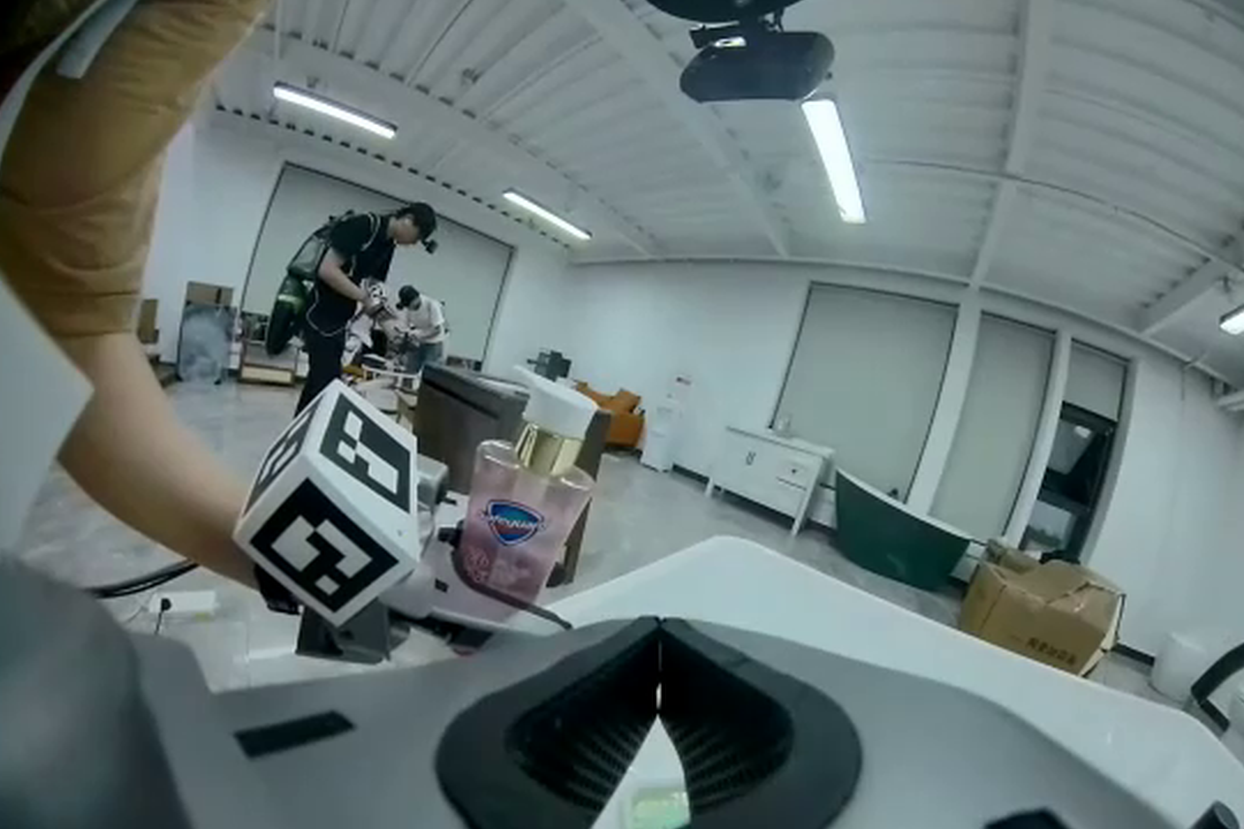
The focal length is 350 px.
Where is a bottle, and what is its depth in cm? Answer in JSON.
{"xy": [531, 491], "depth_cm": 17.4}
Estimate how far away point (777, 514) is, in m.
3.38
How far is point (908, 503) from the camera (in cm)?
276.6
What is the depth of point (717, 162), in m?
2.02
